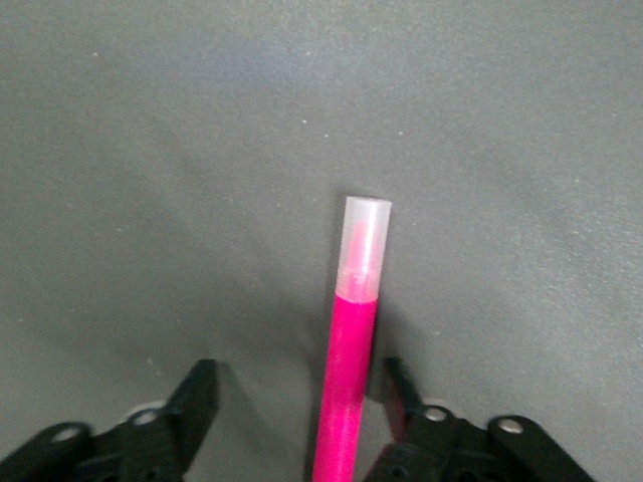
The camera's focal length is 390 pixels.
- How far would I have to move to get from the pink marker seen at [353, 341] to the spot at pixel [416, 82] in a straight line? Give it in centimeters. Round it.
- 9 centimeters
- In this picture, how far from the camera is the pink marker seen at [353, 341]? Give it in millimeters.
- 140 millimeters
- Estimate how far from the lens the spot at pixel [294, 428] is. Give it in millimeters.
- 160 millimeters
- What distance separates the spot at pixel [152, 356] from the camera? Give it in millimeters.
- 162 millimeters
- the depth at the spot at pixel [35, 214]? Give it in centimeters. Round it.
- 16 centimeters
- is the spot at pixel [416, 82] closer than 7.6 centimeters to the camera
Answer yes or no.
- no
